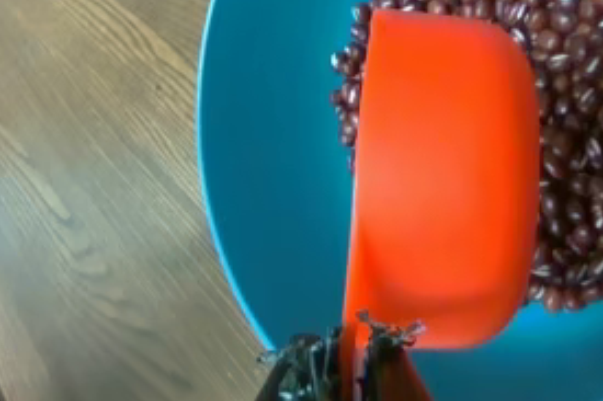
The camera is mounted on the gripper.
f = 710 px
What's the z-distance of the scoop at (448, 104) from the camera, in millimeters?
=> 117
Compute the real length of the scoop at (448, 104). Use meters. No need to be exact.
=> 0.06
